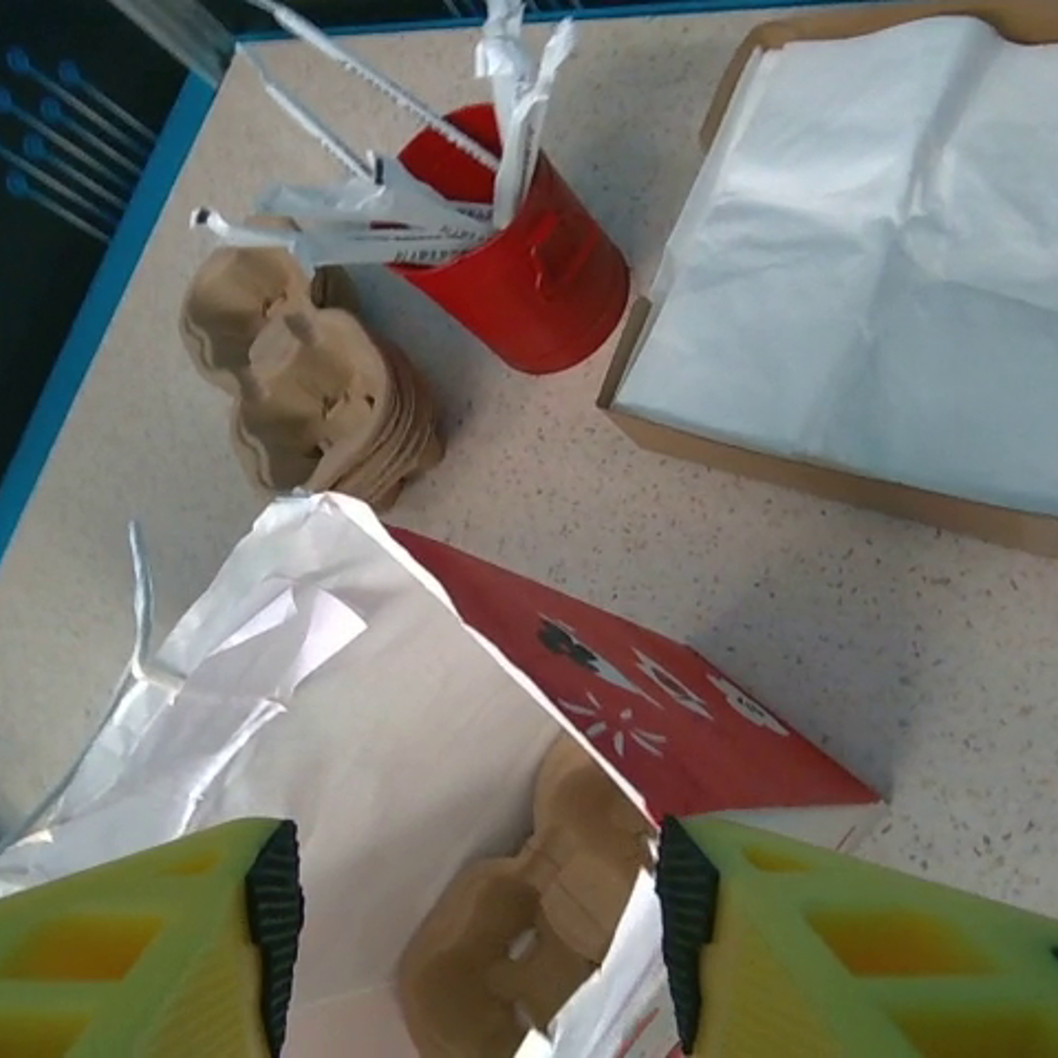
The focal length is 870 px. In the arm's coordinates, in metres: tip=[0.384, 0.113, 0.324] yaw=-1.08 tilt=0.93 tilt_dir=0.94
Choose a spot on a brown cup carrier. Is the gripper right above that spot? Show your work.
Brown cup carrier: at (574, 926)
Going straight down, the gripper lands at: (874, 849)
Error right in the image ≈ -0.117 m
Error up in the image ≈ -0.029 m
Image right, in the arm's axes = (cos(yaw), sin(yaw)) = (cos(-1.08), sin(-1.08)) = (0.471, -0.882)
Image up, in the arm's axes = (-sin(yaw), cos(yaw)) = (0.882, 0.471)
Move = error right * image right + error up * image up = -0.117 * (0.471, -0.882) + (-0.029) * (0.882, 0.471) = (-0.081, 0.090) m
Goal = tip + move = (0.384, 0.113) + (-0.081, 0.090) = (0.303, 0.203) m
Distance to move = sqrt((-0.081)^2 + 0.090^2) = 0.121 m
Lined up (within 0.02 m)? 0.121 >= 0.02, so no
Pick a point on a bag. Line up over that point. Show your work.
Bag: at (417, 728)
Going straight down, the gripper lands at: (874, 849)
Error right in the image ≈ -0.132 m
Error up in the image ≈ 0.043 m
Image right, in the arm's axes = (cos(yaw), sin(yaw)) = (cos(-1.08), sin(-1.08)) = (0.471, -0.882)
Image up, in the arm's axes = (-sin(yaw), cos(yaw)) = (0.882, 0.471)
Move = error right * image right + error up * image up = -0.132 * (0.471, -0.882) + 0.043 * (0.882, 0.471) = (-0.024, 0.137) m
Goal = tip + move = (0.384, 0.113) + (-0.024, 0.137) = (0.360, 0.250) m
Distance to move = sqrt((-0.024)^2 + 0.137^2) = 0.139 m
Lined up to begin with (within 0.02 m)? 0.139 >= 0.02, so no
